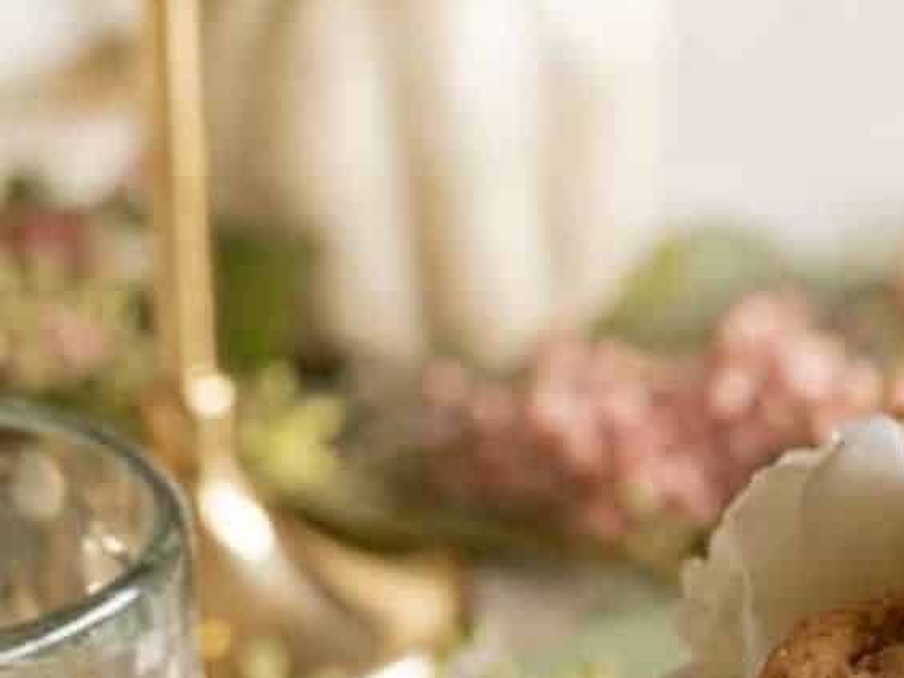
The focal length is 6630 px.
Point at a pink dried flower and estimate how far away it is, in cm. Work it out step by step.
Location: (645, 419)
Opposite edges: (428, 464), (876, 373)
Apparent span = √((876 - 428)² + (464 - 373)²) = 457 px
Real span ≈ 7.7 cm
Distance from the camera = focal length × real span / apparent span = 6630 × 7.7 / 457 = 111.7 cm
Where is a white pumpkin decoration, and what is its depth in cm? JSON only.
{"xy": [439, 79], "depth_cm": 116.6}
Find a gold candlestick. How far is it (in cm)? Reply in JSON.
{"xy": [245, 549], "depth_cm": 108.4}
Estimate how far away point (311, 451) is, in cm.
112.8
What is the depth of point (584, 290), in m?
1.195
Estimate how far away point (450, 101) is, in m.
1.167
